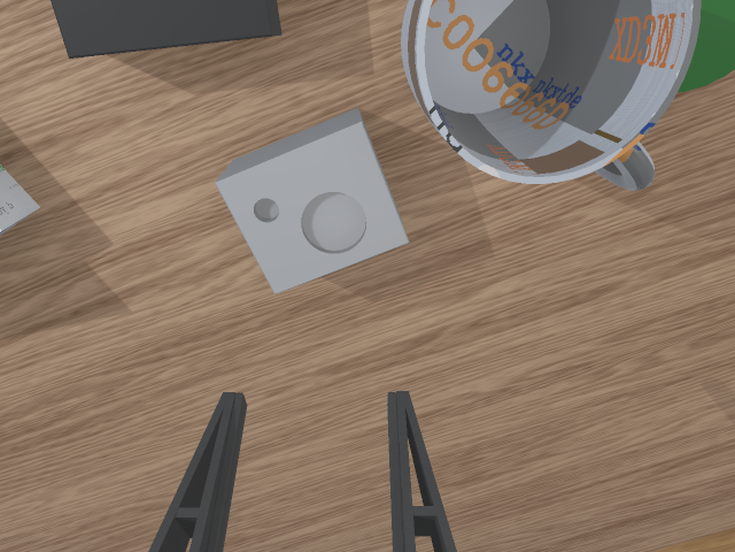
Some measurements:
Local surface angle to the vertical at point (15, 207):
0°
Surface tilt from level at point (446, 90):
0°
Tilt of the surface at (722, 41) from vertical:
90°
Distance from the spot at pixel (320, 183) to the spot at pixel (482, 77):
8.9 cm
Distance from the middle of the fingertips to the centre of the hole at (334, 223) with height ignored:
0.5 cm
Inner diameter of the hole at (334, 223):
2.8 cm
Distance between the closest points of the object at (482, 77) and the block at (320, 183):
2.2 cm
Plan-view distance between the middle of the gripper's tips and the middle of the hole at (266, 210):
2.5 cm
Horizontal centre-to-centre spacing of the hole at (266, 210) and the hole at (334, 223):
2.8 cm
